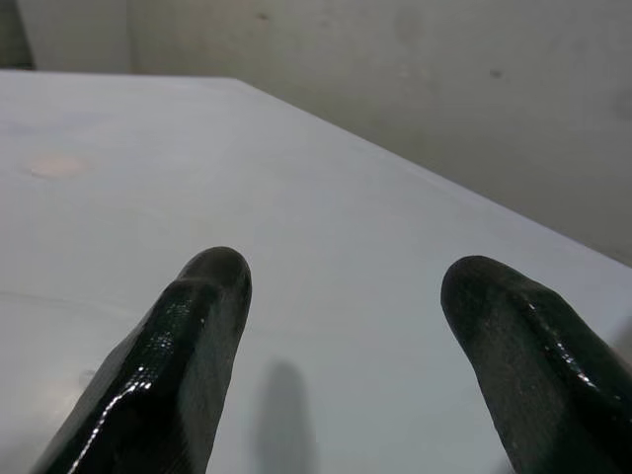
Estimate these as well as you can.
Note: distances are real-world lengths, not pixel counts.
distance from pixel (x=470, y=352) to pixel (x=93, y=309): 8.7 inches
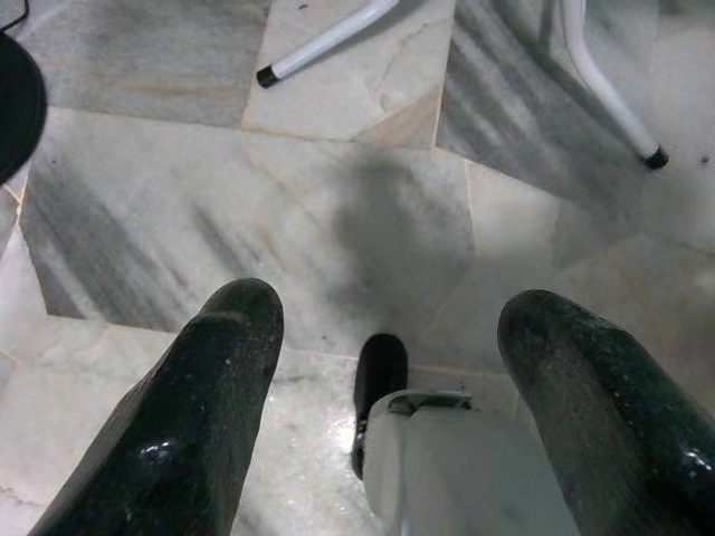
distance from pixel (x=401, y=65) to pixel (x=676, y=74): 16.4 inches
